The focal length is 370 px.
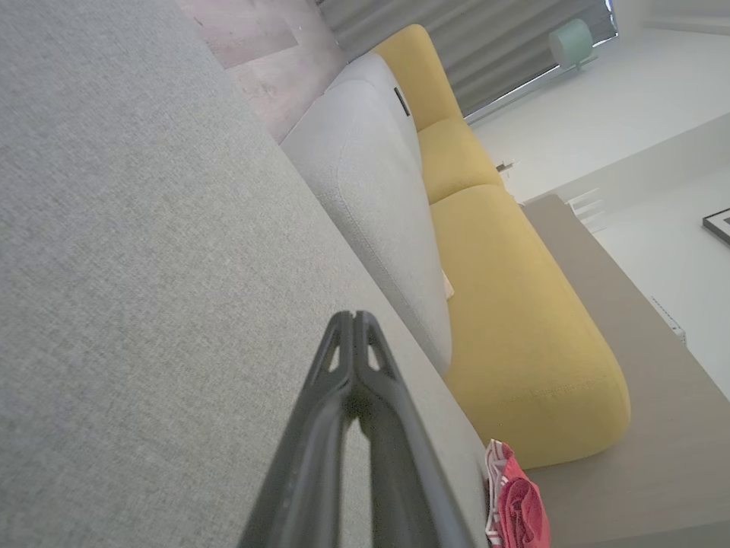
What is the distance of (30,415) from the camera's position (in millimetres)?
110

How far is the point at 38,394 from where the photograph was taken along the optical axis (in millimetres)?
115

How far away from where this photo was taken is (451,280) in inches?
48.42

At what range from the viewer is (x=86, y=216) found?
0.503 feet

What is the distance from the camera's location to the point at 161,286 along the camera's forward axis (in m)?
0.173

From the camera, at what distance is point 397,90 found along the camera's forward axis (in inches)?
78.01

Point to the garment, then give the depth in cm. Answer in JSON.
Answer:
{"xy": [518, 505], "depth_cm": 47.2}

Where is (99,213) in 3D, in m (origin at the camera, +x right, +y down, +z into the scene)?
(-0.118, -0.027, 0.160)

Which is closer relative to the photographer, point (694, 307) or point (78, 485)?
point (78, 485)

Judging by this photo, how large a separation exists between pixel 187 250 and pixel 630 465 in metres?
1.084

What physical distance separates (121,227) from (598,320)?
1377 millimetres

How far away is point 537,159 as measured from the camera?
7.348 ft

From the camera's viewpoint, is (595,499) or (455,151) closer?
(595,499)

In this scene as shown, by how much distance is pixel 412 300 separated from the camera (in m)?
0.755

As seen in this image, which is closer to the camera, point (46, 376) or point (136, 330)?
point (46, 376)

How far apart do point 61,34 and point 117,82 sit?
0.031m

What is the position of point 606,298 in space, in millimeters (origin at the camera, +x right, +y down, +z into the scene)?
(815, 84, 1266)

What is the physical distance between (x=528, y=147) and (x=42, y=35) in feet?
8.693
